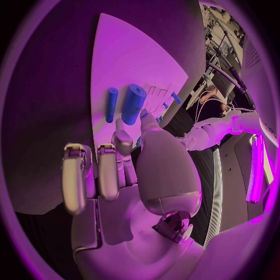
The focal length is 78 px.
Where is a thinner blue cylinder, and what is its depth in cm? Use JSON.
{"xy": [111, 104], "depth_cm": 10.7}
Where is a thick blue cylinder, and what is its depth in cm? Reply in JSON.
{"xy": [132, 104], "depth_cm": 12.4}
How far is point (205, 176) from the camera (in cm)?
135.4
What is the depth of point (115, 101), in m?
0.107
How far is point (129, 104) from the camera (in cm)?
12.6
